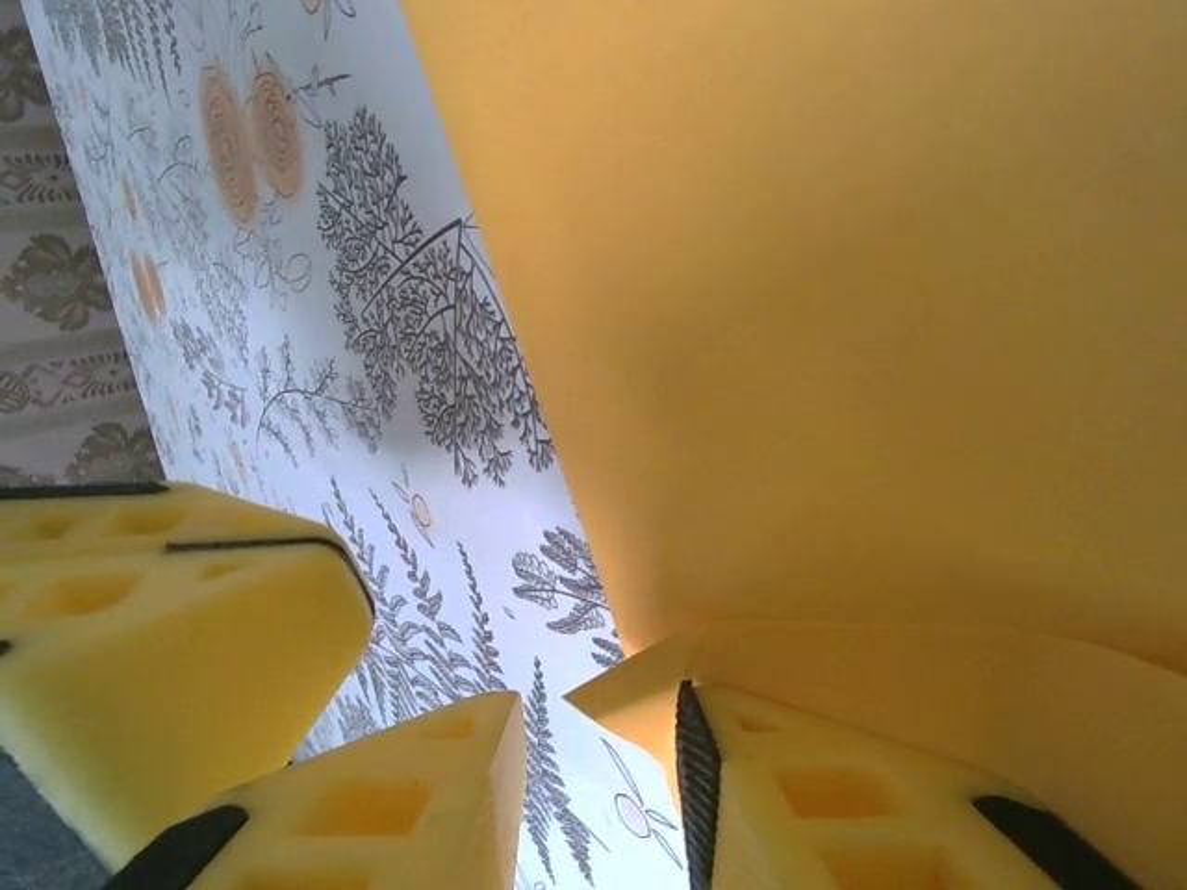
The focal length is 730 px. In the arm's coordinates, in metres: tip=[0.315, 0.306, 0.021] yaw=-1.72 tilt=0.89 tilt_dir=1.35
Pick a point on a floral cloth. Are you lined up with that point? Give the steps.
Floral cloth: pixel (331, 371)
Spot straight below the gripper: (629, 707)
Gap right in the picture ~ -0.117 m
Gap up in the picture ~ 0.019 m
Picture right, in the arm's axes = (cos(yaw), sin(yaw)) = (cos(-1.72), sin(-1.72)) = (-0.149, -0.989)
Picture up, in the arm's axes = (-sin(yaw), cos(yaw)) = (0.989, -0.149)
Move = gap right * picture right + gap up * picture up = -0.117 * (-0.149, -0.989) + 0.019 * (0.989, -0.149) = (0.036, 0.113) m
Goal = tip + move = (0.315, 0.306) + (0.036, 0.113) = (0.351, 0.419) m
Distance to move = sqrt(0.036**2 + 0.113**2) = 0.119 m
Lined up (within 0.02 m)? 0.119 >= 0.02, so no
